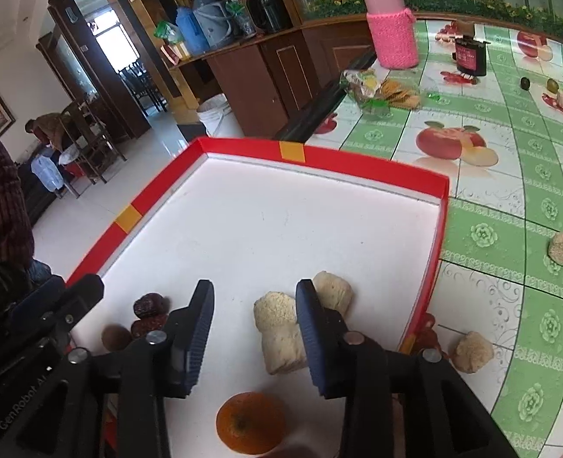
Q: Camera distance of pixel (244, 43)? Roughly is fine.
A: Around 116 centimeters
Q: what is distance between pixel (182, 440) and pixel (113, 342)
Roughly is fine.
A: Around 9 centimeters
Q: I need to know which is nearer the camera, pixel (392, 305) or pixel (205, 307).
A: Pixel (205, 307)
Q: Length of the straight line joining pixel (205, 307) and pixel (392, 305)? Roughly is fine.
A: Around 11 centimeters
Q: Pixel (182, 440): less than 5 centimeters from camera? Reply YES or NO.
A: NO
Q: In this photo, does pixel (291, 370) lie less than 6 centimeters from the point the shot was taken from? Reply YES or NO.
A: NO
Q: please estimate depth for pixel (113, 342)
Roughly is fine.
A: Around 16 centimeters
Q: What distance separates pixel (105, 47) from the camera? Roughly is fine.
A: Around 279 centimeters
